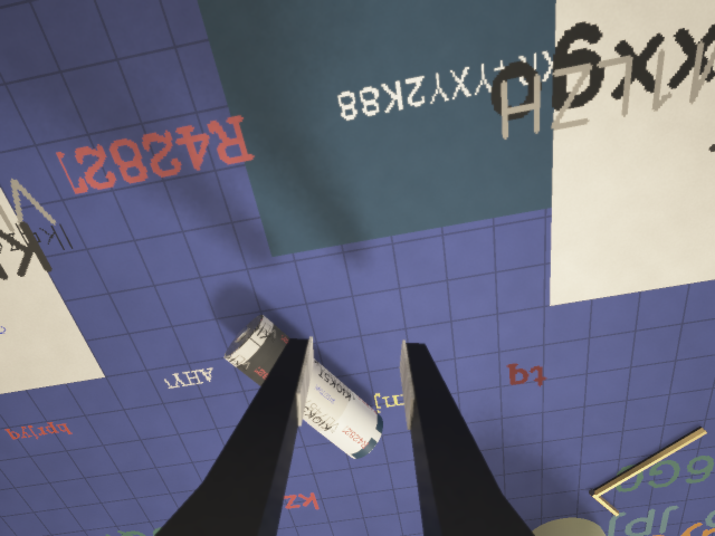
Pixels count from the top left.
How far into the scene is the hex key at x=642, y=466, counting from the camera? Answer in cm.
18.1
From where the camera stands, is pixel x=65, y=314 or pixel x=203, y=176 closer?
pixel x=203, y=176
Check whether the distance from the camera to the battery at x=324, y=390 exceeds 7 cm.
yep
